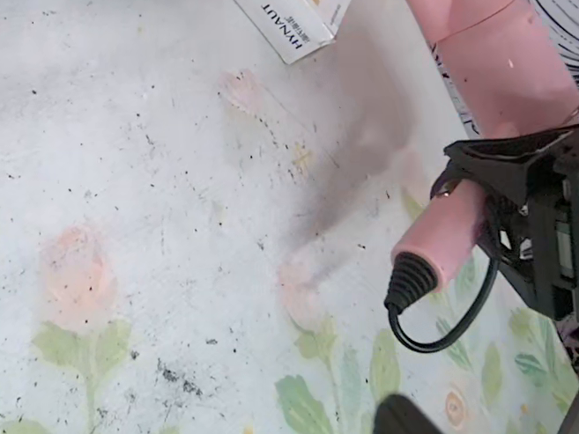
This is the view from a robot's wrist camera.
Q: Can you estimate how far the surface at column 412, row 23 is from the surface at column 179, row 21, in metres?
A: 0.312 metres
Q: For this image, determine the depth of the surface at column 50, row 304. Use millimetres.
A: 275 millimetres
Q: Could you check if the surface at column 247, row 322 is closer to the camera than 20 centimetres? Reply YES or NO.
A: NO
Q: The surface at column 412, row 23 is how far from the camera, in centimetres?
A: 61.6 centimetres
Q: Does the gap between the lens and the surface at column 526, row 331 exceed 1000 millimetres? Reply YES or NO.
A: NO
